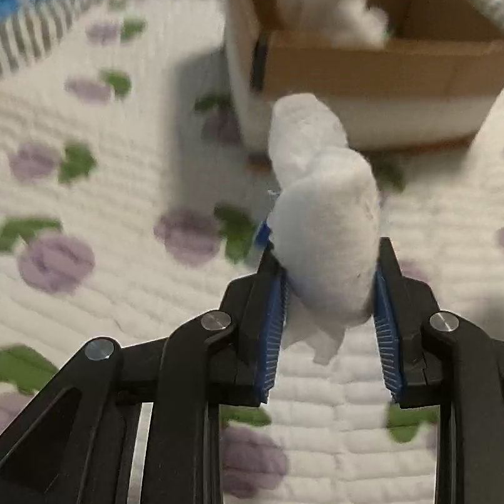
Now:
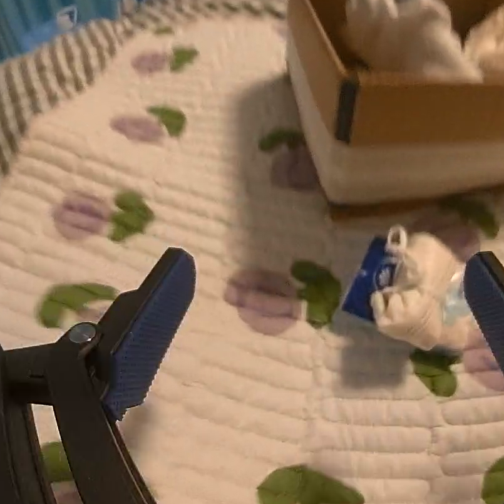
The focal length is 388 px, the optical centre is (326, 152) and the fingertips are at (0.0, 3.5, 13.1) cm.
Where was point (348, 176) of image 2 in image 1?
[261, 127]
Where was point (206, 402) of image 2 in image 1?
[131, 319]
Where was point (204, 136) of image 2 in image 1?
[146, 97]
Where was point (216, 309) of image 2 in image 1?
[145, 242]
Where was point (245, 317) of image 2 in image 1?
[170, 249]
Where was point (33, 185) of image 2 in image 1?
out of view
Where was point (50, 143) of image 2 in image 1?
[9, 102]
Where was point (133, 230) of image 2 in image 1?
[78, 175]
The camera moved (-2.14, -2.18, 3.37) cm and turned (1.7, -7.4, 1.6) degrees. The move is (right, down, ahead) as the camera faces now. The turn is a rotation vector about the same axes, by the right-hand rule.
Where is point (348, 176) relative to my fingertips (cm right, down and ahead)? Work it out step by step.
Match in image 1: (261, 127)
Lens distortion: small
Without the rotation = (261, 127) rotated by (-1.7, 7.4, -1.6) degrees = (311, 140)
Shift in x = 311 - 348 = -37 px
Pixels from centre = 311 - 326 = -15 px
Depth = (focal length · move right - pixels from centre · move ahead) / shift = (388 · (-2.14) - (-15) · 3.37) / (-37) = (-830.32 - (-50.55)) / (-37) = -779.77 / (-37) = 21.1 cm
Right of the camera = (x - centre x) · depth / focal length = (348 - 326) · 21.1 / 388 = 1.2 cm
Down from the camera = (y - centre y) · depth / focal length = (176 - 152) · 21.1 / 388 = 1.3 cm
From the fingertips = (right, down, depth) - fingertips = (1.2, 1.3, 21.1) - (0.0, 3.5, 13.1) = (1.2, -2.2, 8.0) cm
Between the fingers? no
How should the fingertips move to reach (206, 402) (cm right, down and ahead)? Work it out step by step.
Match in image 1: (131, 319)
Lens distortion: too large to triangulate
Depth ≈ 15.2 cm
Right of the camera ≈ -5.8 cm
Down from the camera ≈ 12.1 cm
From the fingertips = (right, down, depth) - fingertips = (-5.8, 12.1, 15.2) - (0.0, 3.5, 13.1) = (-5.8, 8.6, 2.1) cm
Between the fingers? no
